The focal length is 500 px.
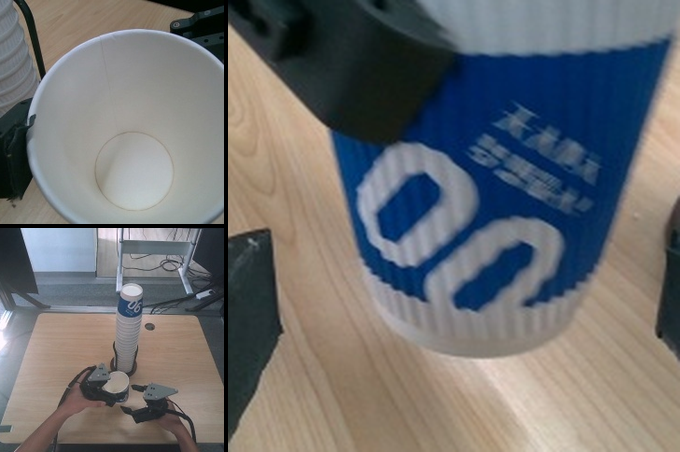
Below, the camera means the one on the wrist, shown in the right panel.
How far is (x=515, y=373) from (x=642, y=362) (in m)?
0.048

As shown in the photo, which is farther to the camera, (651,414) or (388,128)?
(651,414)

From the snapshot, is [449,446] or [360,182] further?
[449,446]

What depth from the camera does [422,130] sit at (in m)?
0.073

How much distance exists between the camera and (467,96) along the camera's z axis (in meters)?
0.069

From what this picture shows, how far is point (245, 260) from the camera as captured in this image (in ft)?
0.264

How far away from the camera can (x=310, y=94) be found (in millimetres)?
68

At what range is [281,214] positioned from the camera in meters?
0.237

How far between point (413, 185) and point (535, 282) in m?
0.029

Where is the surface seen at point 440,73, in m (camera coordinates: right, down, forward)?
(-0.002, -0.020, 0.065)

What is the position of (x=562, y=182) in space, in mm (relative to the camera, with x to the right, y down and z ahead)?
(17, -7, 78)

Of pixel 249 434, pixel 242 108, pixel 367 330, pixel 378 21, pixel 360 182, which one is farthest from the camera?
pixel 242 108

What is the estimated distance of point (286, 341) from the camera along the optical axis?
18.5cm

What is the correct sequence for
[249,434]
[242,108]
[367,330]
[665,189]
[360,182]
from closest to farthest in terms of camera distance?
[360,182], [249,434], [367,330], [665,189], [242,108]

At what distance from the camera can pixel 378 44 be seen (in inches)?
2.36

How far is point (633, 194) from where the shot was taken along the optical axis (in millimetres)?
258

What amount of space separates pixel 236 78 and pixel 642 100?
332 millimetres

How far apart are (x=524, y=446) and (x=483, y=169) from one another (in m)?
0.118

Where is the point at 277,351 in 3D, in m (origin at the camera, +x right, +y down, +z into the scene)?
(-0.067, 0.047, 0.182)

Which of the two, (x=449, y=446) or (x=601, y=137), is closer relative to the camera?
(x=601, y=137)

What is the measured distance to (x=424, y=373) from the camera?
17.8cm

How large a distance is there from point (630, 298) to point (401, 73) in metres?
0.172
